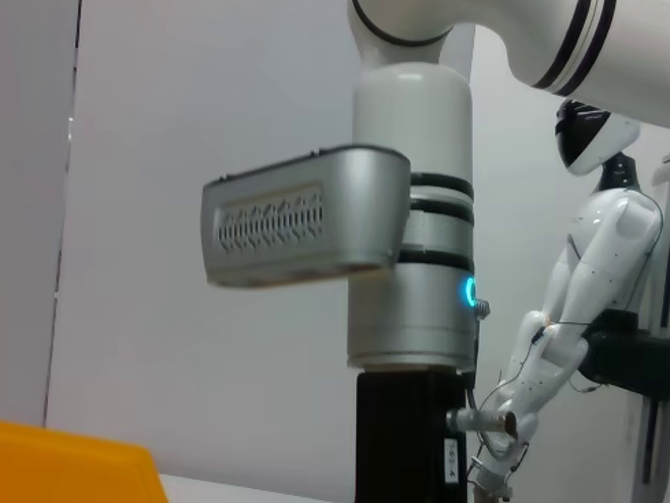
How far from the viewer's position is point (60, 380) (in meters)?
0.89

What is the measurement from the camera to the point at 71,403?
890 millimetres

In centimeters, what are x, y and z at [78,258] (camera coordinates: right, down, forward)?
(-27.3, 0.7, 88.2)

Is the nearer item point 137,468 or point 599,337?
point 137,468

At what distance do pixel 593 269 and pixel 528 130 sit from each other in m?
0.77

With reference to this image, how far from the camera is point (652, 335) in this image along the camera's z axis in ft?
6.71

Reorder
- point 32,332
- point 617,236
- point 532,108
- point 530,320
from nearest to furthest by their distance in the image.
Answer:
point 32,332, point 617,236, point 530,320, point 532,108

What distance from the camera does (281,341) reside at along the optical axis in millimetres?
854

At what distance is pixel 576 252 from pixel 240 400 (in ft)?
4.61

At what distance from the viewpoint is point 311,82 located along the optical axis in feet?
2.77

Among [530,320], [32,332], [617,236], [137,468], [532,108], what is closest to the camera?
[137,468]

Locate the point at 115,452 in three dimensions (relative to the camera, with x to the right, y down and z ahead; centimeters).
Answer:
(-12.6, 11.6, 47.6)

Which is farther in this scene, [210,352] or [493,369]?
[493,369]

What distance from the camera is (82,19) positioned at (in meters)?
0.87

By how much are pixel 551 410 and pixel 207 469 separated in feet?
5.99

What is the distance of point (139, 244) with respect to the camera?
34.38 inches

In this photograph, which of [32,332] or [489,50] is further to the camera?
[489,50]

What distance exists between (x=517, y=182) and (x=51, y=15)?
1.95 metres

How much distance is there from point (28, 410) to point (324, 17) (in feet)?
1.66

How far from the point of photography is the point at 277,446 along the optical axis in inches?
33.76

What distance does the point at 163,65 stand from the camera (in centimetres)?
86.3

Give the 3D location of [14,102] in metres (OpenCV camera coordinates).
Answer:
(-0.302, -0.141, 0.786)

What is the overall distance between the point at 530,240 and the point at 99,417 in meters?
1.92
